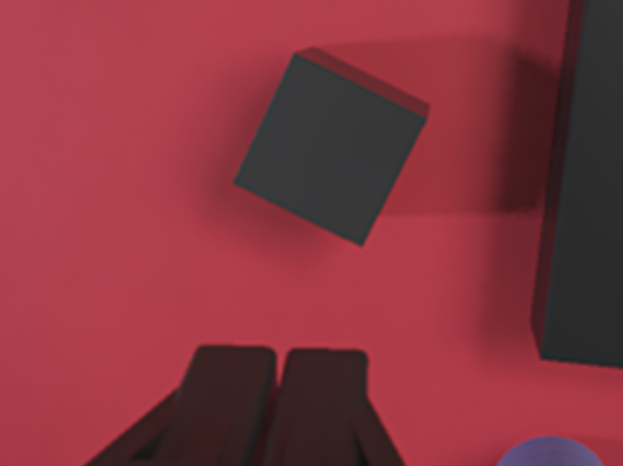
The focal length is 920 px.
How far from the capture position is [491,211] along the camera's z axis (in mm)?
223

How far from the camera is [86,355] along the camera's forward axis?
24.7 cm

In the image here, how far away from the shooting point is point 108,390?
24.8cm

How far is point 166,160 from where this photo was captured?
0.23 m

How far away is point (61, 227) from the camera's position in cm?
23.9

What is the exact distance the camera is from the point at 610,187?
0.19 meters

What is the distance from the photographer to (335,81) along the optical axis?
0.19 metres

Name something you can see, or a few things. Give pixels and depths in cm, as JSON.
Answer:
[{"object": "cube", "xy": [332, 144], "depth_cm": 19.3}]

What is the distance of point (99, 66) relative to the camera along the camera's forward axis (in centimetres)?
22.8
